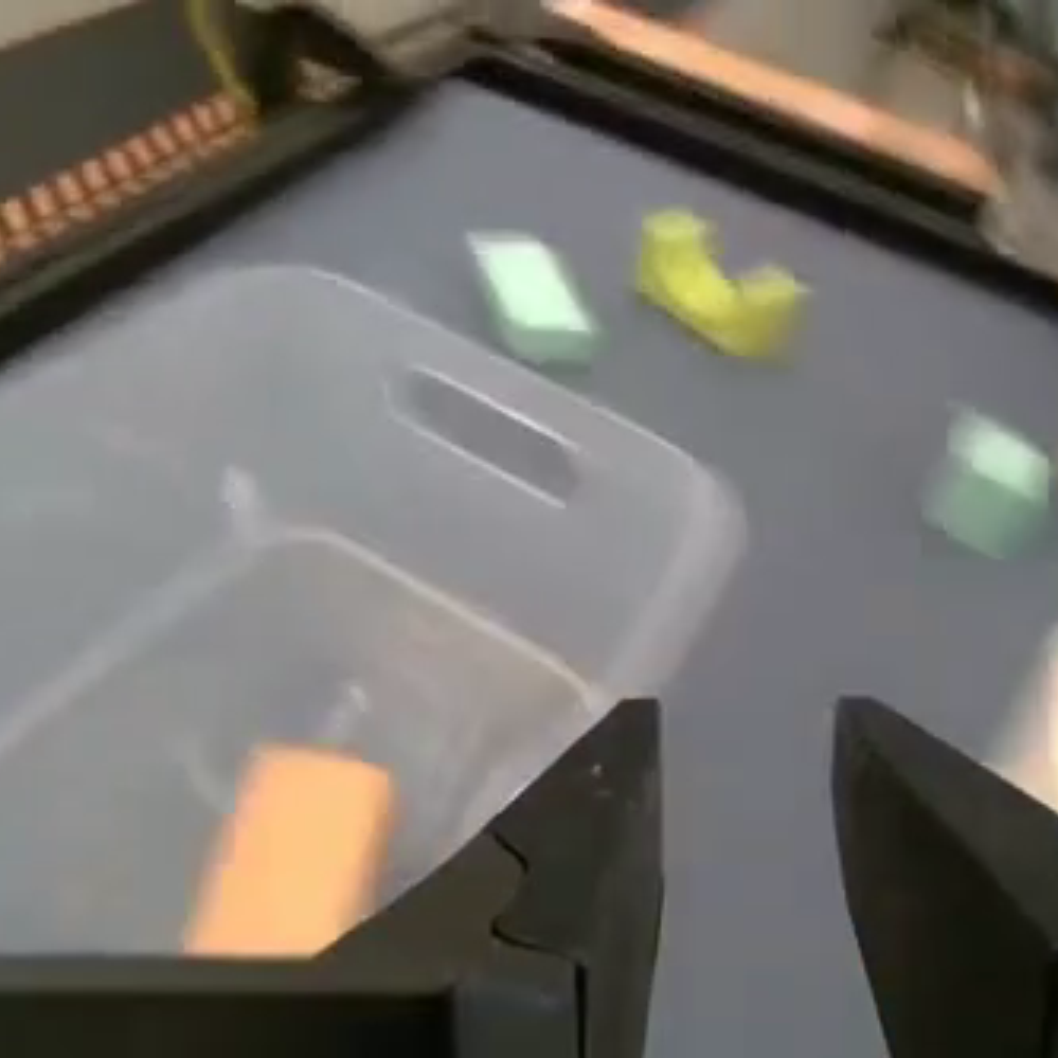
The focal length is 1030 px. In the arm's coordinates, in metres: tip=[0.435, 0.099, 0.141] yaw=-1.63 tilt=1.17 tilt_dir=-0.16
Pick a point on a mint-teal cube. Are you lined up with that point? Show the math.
Mint-teal cube: at (992, 487)
Spot straight below the gripper: below the image
Gap right in the image ≈ 0.135 m
Gap up in the image ≈ 0.214 m
Image right, in the arm's axes = (cos(yaw), sin(yaw)) = (cos(-1.63), sin(-1.63)) = (-0.059, -0.998)
Image up, in the arm's axes = (-sin(yaw), cos(yaw)) = (0.998, -0.059)
Move = gap right × image right + gap up × image up = 0.135 × (-0.059, -0.998) + 0.214 × (0.998, -0.059) = (0.206, -0.147) m
New position = tip + move = (0.435, 0.099) + (0.206, -0.147) = (0.641, -0.048) m
Length of the move = √(0.206² + (-0.147)²) = 0.253 m
Lined up (within 0.02 m)? 0.253 ≥ 0.02, so no
